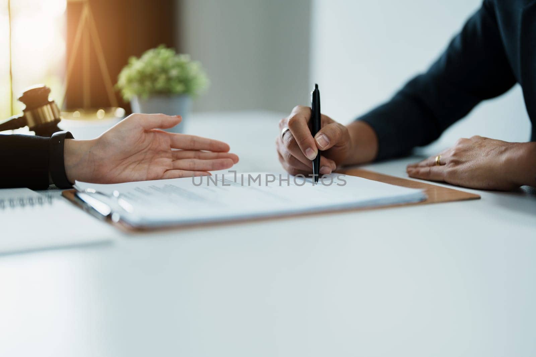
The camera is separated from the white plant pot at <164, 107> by 42.6 inches.
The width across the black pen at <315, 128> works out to 0.4 inches.
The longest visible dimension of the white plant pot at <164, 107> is 3.5 inches.
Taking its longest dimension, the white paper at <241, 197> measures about 11.9 inches.
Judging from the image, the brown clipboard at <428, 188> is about 15.4 inches long.
